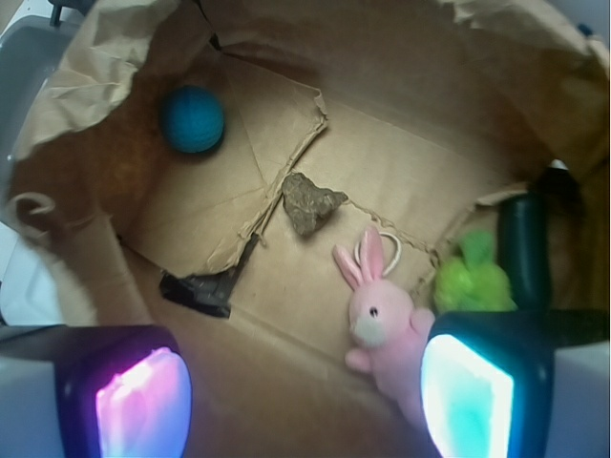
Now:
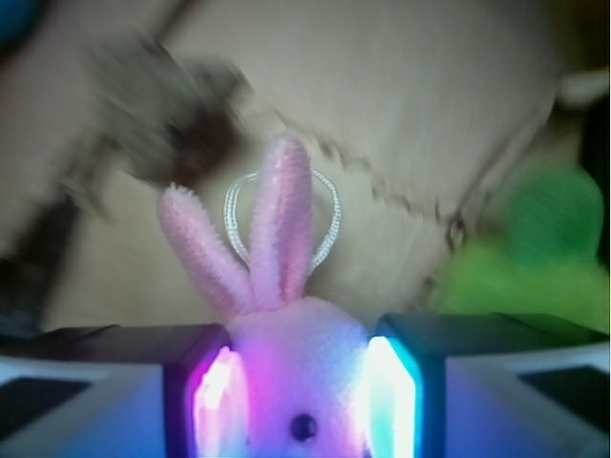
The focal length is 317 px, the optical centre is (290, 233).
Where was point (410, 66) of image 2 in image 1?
[413, 179]
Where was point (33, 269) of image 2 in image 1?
[232, 271]
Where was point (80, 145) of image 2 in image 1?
[261, 214]
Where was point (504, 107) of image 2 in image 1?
[459, 198]
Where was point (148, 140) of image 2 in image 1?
[309, 220]
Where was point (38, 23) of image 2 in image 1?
[225, 144]
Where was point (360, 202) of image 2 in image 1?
[389, 243]
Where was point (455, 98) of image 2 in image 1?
[435, 195]
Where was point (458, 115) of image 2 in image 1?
[436, 203]
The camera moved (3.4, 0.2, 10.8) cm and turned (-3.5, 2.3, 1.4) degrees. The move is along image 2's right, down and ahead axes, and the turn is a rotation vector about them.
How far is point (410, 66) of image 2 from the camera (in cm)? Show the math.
In image 1: (413, 179)
Lens distortion: too large to triangulate
Depth ≈ 9.3 cm
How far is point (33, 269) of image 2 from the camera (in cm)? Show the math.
In image 1: (232, 271)
Lens distortion: too large to triangulate
Depth ≈ 9.0 cm
